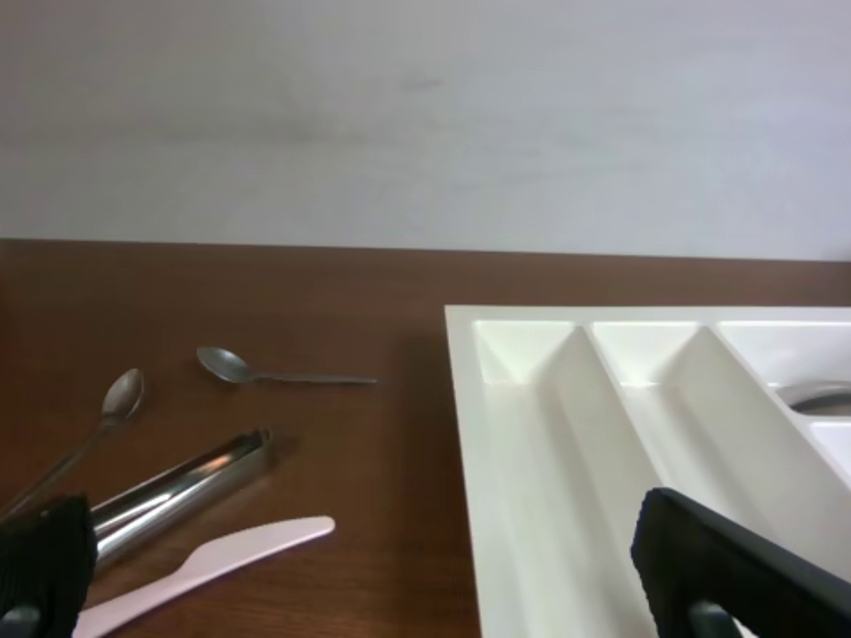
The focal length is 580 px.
- In an unaltered print of this photo, which half, right or left, should you tell a friend to check for the pale utensil located at (254, 543)?
- Left
- From the viewpoint of someone standing in front of the camera but facing away from the lens, on which side, right or left, does the tablespoon located at (818, 397) sit relative to the spoon located at (218, 360)?
- Right
- Reading this photo left to right like a line of text, which comes first, the tablespoon located at (818, 397) or the pale utensil located at (254, 543)?
- The pale utensil
